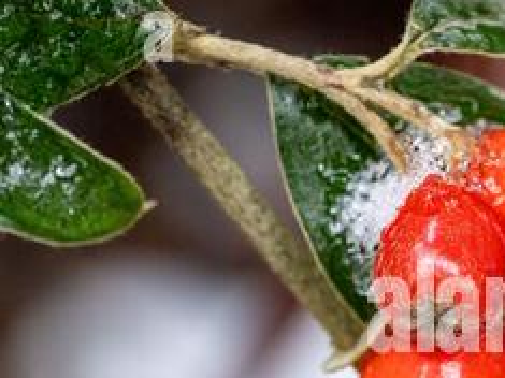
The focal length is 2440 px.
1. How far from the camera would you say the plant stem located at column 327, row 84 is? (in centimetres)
10.2 centimetres
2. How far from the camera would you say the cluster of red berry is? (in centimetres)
9.5 centimetres
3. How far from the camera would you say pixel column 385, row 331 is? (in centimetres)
10.0 centimetres
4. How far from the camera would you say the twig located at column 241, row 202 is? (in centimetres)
10.8 centimetres
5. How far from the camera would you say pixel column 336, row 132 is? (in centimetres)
10.6 centimetres
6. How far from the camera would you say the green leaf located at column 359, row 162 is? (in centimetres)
10.6 centimetres
